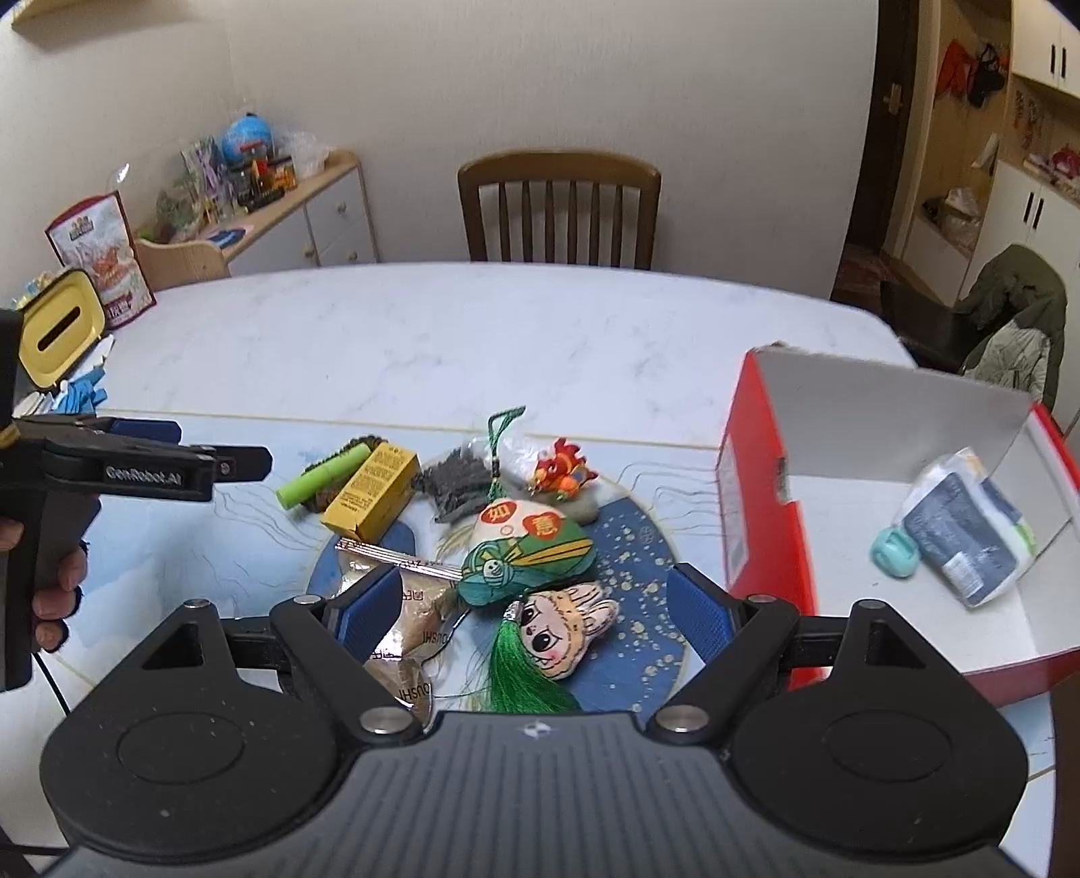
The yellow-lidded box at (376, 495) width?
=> Approx. 4.1 centimetres.
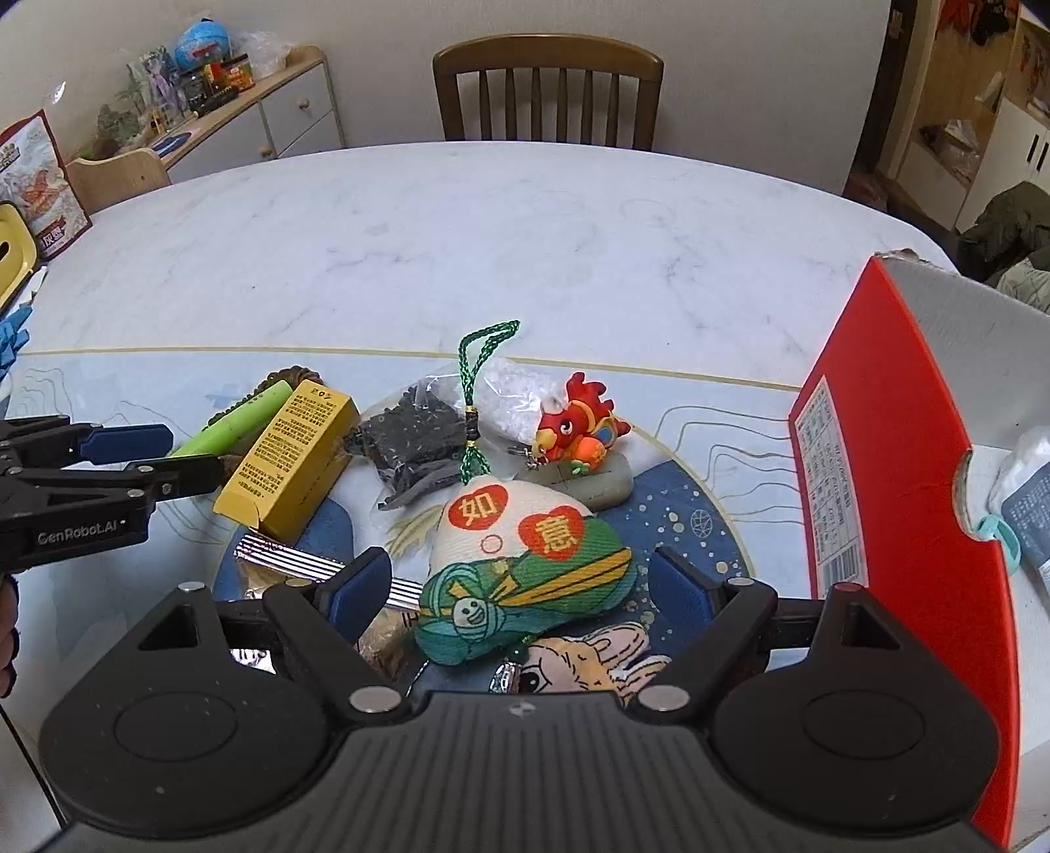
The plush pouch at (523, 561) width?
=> Approx. 6.6 centimetres.
